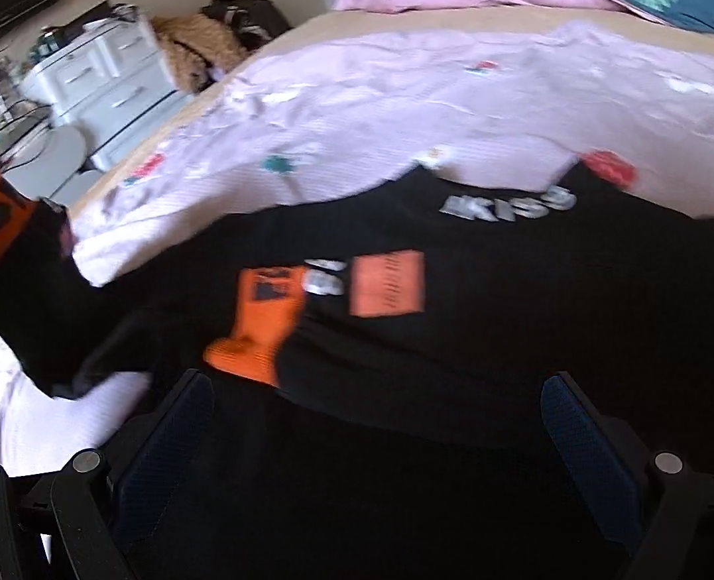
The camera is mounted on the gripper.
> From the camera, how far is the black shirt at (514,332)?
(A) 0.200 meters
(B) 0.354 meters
A
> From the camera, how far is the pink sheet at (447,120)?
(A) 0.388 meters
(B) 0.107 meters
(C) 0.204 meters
A
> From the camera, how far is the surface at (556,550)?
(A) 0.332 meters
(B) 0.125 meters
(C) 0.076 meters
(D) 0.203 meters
B
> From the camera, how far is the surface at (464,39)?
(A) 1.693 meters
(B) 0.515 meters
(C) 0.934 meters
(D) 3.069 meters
B
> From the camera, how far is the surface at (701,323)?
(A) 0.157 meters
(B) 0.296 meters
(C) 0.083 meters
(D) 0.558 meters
A
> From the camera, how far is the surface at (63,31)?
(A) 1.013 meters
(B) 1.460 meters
A
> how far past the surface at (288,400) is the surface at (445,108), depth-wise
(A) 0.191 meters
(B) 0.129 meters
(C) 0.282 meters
A
